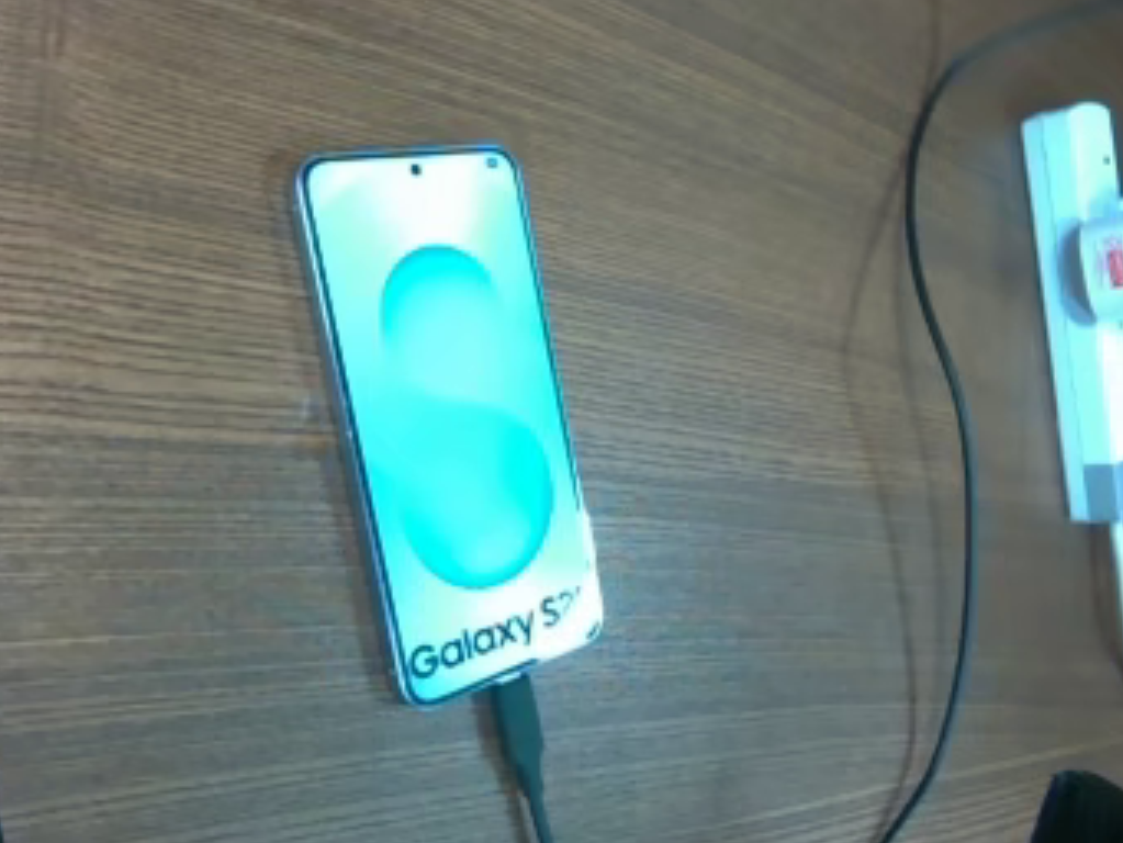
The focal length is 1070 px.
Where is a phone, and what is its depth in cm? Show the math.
Location: (416, 212)
Opposite edges: (401, 153), (504, 676)
Span in the image = √((504 − 401)² + (676 − 153)²) = 533 px
Real span ≈ 14.4 cm
Depth = focal length × real span / span in the image = 1070 × 14.4 / 533 = 28.9 cm
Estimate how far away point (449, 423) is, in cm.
28.8
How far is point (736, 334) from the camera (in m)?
0.376
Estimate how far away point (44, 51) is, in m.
0.235
